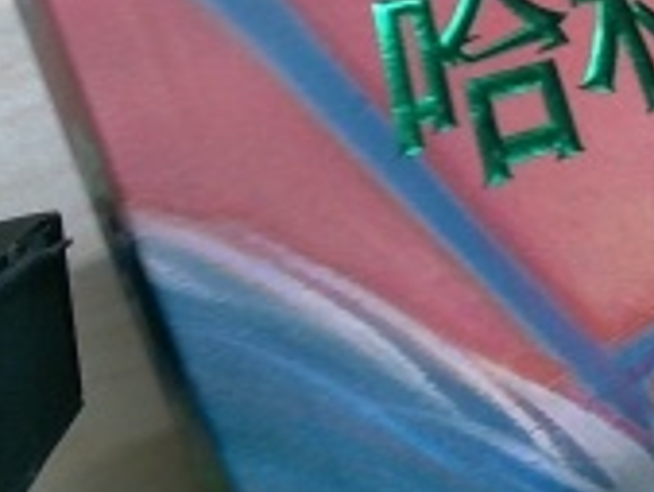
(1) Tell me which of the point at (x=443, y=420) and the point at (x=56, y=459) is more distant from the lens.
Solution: the point at (x=56, y=459)
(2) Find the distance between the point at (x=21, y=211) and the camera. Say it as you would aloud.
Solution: fourteen centimetres
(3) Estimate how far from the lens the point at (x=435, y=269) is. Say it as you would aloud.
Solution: nine centimetres
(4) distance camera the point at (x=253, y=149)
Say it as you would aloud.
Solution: nine centimetres
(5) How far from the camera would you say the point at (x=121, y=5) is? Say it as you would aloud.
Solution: nine centimetres
